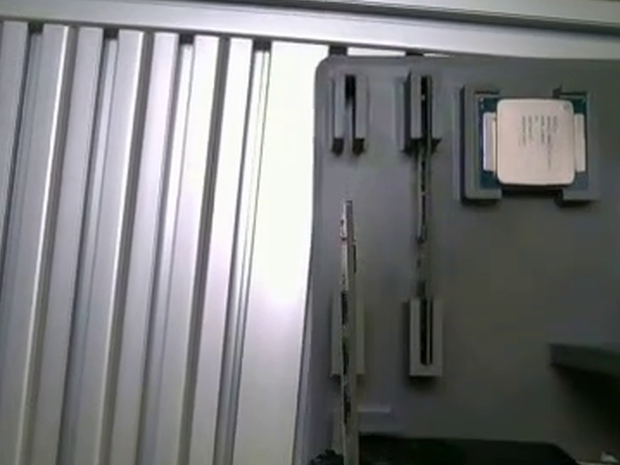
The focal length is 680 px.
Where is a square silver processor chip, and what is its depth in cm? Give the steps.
Position in the image: (536, 152)
Endpoints: (493, 142), (582, 142)
Span in pixels = 582 - 493 = 89 px
Actual span ~ 4.4 cm
Distance from the camera = focal length * actual span / span in pixels = 680 * 4.4 / 89 = 33.6 cm
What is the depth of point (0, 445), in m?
0.339
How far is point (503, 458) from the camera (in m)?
0.279
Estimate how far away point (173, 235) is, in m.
0.345
